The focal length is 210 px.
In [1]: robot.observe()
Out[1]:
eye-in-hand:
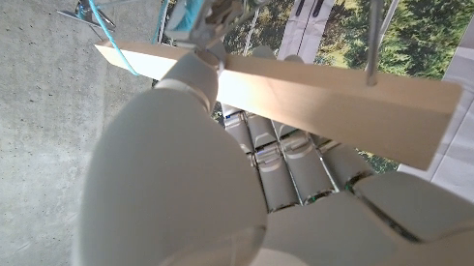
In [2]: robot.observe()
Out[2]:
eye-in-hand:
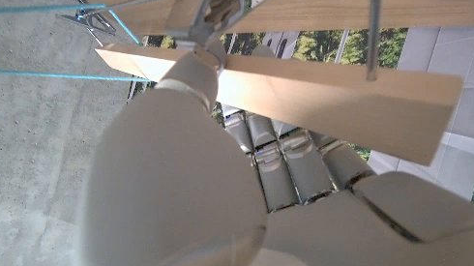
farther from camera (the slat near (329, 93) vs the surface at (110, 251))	The slat near (329, 93)
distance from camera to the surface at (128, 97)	104.4 cm
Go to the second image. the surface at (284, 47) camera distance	58.0 cm
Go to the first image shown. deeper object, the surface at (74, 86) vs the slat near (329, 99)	The surface at (74, 86)
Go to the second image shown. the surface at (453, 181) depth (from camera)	33.2 cm
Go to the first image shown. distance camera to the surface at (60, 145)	91.7 cm
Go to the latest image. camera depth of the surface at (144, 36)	101.8 cm
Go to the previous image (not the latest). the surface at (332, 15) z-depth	48.3 cm
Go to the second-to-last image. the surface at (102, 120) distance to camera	99.7 cm
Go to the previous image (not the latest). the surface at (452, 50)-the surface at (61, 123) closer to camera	The surface at (452, 50)
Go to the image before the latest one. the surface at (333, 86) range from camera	8.7 cm
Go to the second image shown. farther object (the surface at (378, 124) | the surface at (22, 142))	The surface at (22, 142)
